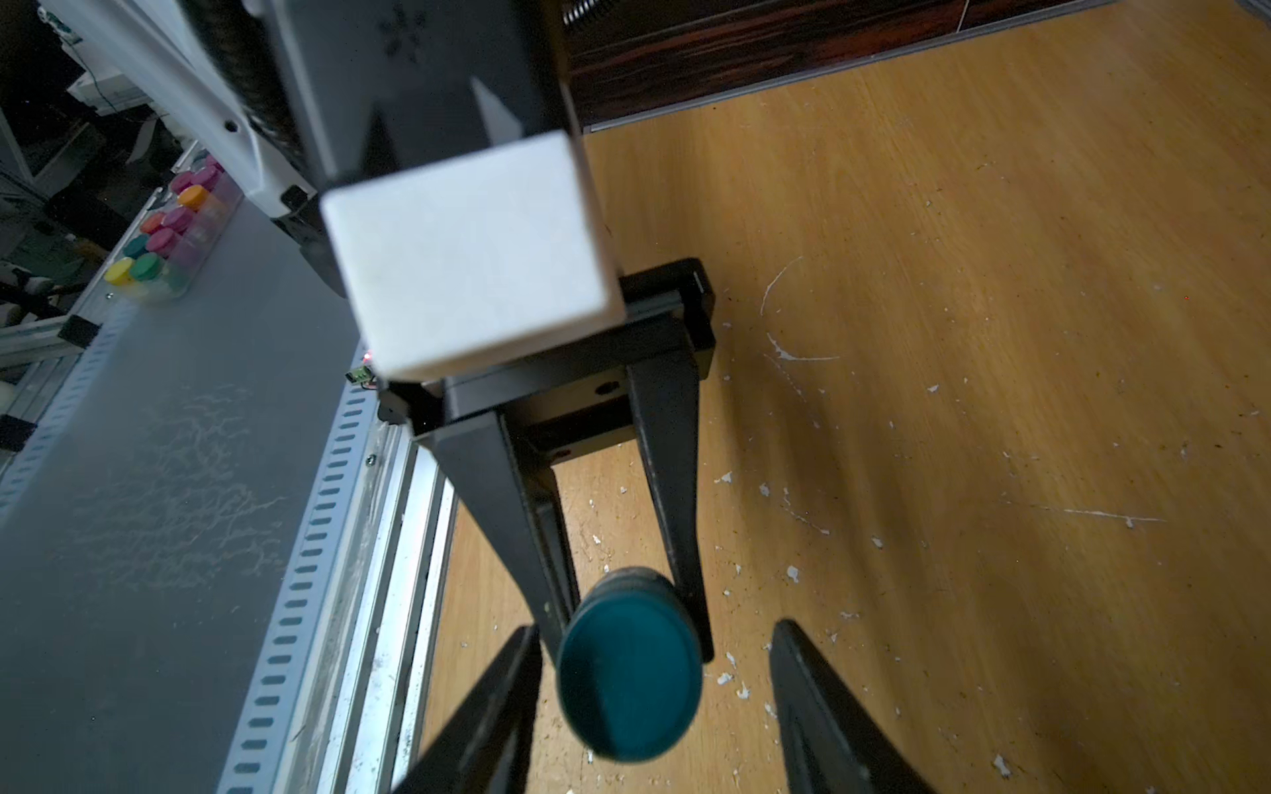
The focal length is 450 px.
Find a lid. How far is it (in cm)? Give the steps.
Pixel: (629, 687)
Edge pixels: (556, 676), (700, 655)
Size in pixels = sqrt((700 - 556)^2 + (676 - 655)^2) = 146 px
Physical size ≈ 3.1 cm
Distance = focal length * physical size / size in pixels = 450 * 3.1 / 146 = 9.6 cm
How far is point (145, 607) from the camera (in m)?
0.353
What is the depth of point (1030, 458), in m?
0.268
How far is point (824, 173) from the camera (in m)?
0.412
